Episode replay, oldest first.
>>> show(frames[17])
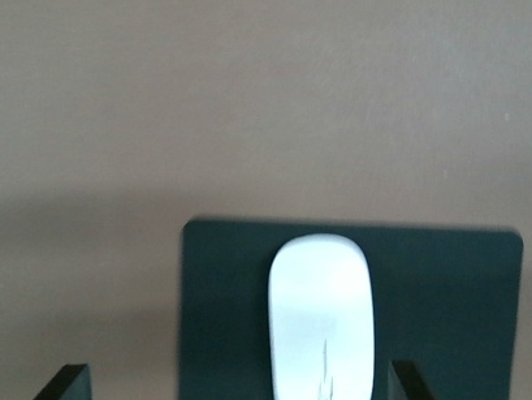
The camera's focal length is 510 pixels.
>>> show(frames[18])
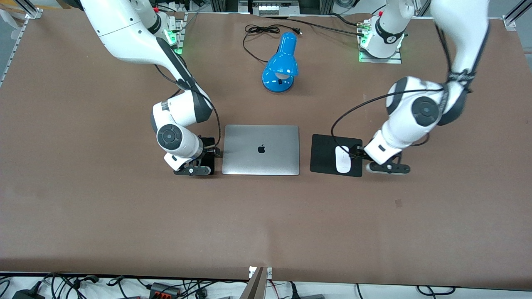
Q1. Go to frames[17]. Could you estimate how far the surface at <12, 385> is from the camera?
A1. 30.1 centimetres.

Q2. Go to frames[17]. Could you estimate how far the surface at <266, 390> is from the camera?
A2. 31.0 centimetres.

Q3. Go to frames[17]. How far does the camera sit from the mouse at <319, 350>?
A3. 29.1 centimetres.

